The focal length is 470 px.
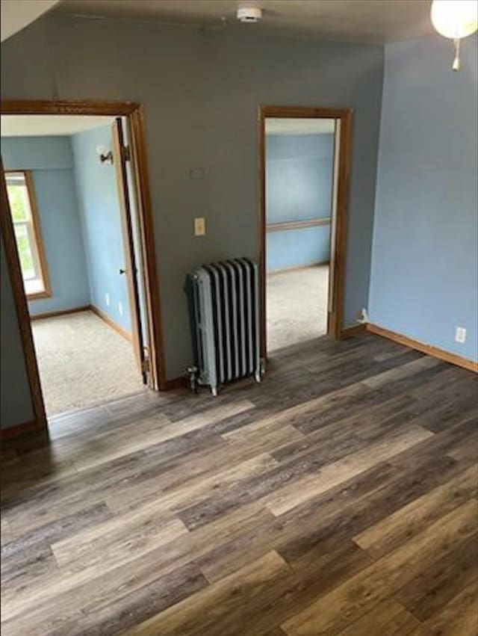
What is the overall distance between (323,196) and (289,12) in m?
4.91

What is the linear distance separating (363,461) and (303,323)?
92.1 inches

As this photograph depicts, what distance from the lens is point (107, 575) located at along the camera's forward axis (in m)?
2.05

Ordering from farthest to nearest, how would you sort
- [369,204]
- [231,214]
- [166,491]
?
[369,204], [231,214], [166,491]

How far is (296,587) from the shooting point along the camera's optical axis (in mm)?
1966

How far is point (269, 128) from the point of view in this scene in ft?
19.2

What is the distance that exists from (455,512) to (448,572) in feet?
1.28

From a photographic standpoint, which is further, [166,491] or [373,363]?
[373,363]

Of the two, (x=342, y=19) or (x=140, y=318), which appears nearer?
(x=342, y=19)

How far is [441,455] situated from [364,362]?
1287 millimetres

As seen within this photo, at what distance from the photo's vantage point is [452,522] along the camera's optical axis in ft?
7.45

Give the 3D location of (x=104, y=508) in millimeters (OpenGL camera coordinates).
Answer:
(-692, -984, -2430)

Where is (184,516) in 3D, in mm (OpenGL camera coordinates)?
(-276, -997, -2369)

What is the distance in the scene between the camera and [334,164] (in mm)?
3959

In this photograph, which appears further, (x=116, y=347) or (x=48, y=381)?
(x=116, y=347)

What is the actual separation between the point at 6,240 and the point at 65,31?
1198mm

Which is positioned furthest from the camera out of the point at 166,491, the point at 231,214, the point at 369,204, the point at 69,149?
the point at 69,149

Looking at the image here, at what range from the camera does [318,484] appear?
2.56 meters

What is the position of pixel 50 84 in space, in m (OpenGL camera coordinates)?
(-1.02, 1.27, -2.55)

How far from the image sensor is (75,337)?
493cm

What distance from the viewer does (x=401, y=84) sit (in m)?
3.76

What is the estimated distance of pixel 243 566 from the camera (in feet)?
6.79

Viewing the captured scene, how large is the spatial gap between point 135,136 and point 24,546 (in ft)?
7.68
